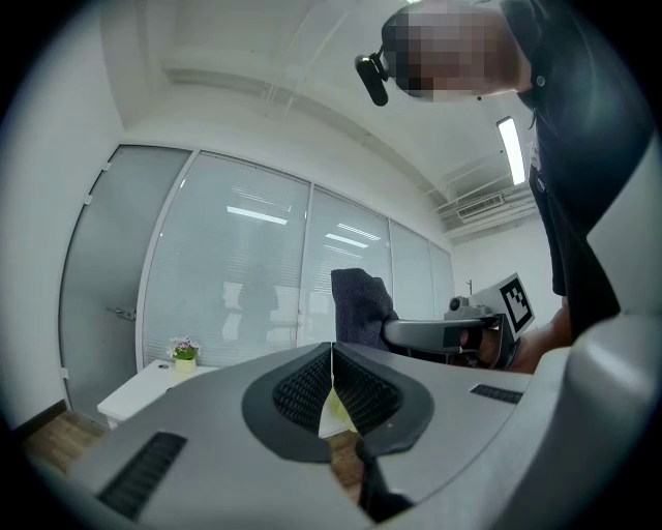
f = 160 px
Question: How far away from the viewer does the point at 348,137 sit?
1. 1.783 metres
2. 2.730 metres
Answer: 1. 1.783 metres

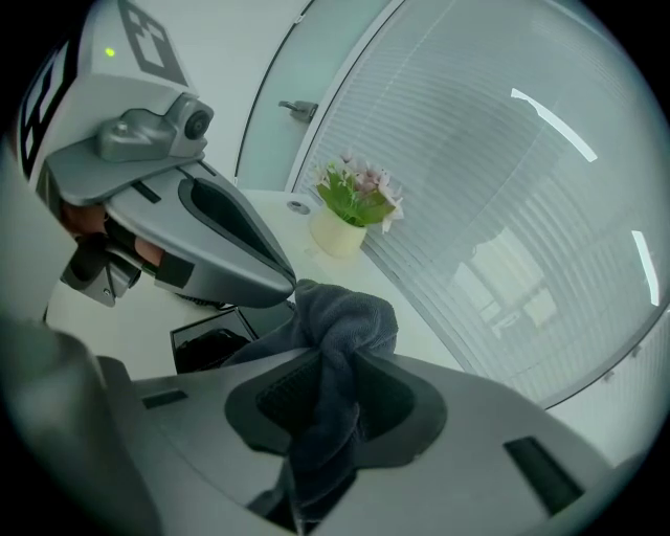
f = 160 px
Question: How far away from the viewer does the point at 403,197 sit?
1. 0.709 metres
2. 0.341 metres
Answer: 2. 0.341 metres

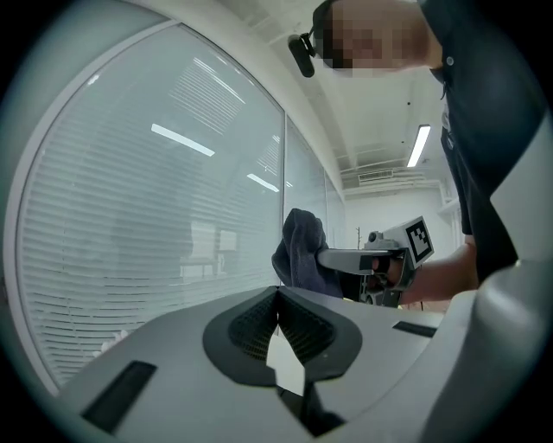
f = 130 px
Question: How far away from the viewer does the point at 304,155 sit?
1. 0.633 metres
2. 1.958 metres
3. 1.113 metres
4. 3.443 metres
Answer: 3. 1.113 metres

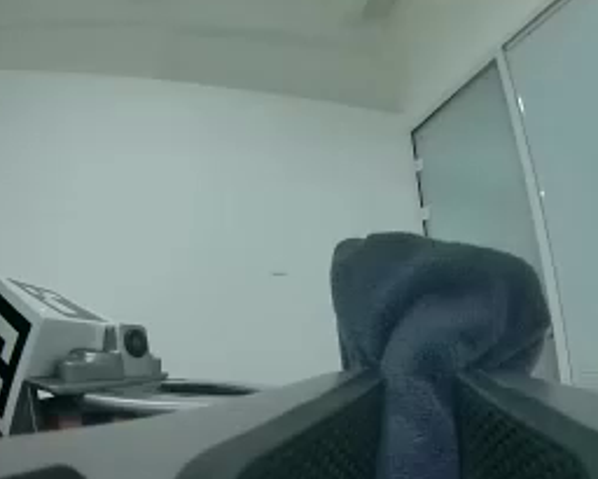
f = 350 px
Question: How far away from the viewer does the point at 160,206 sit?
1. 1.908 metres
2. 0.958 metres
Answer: 1. 1.908 metres

